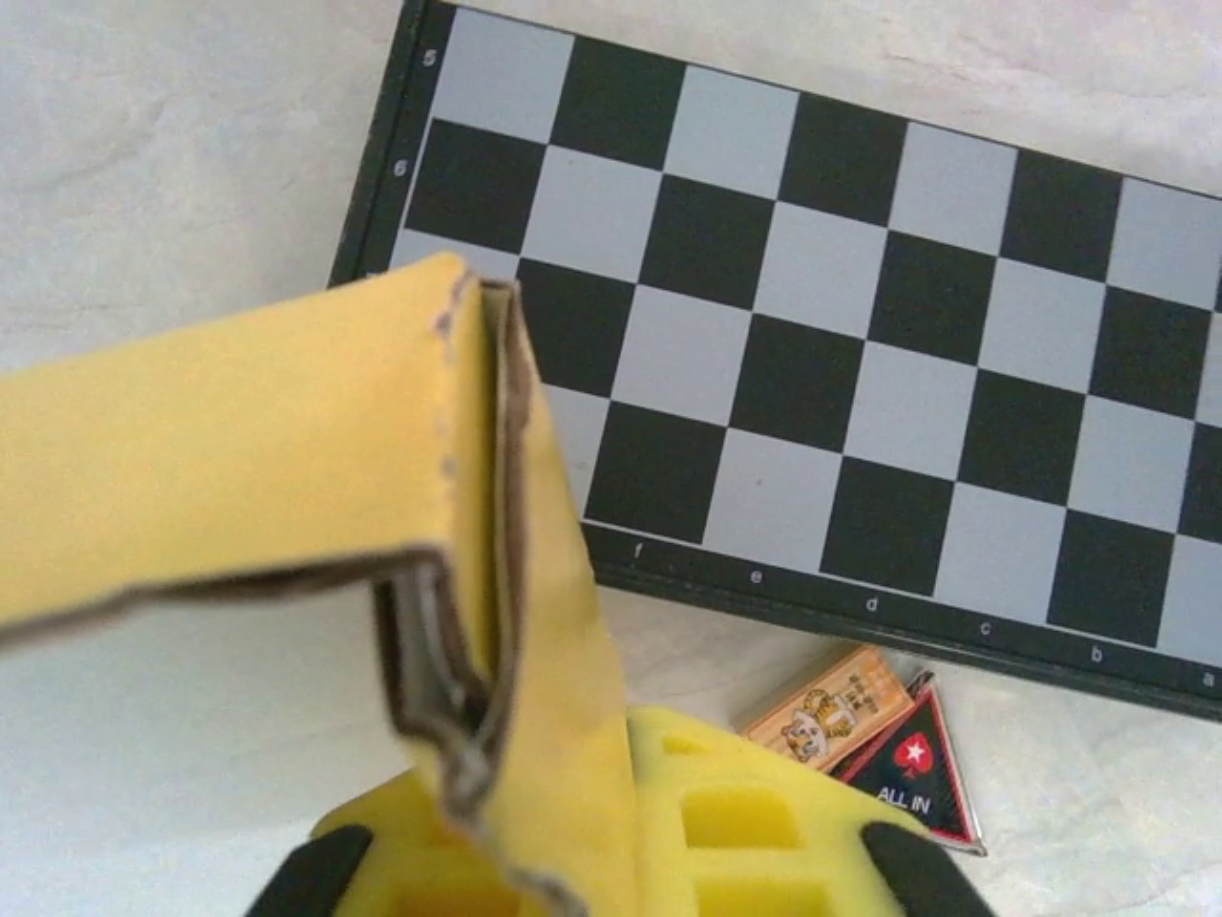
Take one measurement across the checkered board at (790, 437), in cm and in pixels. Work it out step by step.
True size ≈ 17.6 cm
Edges: (748, 615), (868, 111)
Size in the image = √((868 − 748)² + (615 − 111)²) = 518 px
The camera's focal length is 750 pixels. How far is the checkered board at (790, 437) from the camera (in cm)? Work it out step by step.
Distance from the camera = focal length × true size / size in the image = 750 × 17.6 / 518 = 25.5 cm
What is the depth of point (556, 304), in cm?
24.7
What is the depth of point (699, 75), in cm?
25.4
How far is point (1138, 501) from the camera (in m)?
0.25
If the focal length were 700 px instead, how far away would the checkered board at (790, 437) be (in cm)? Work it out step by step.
Distance from the camera = focal length × true size / size in the image = 700 × 17.6 / 518 = 23.8 cm
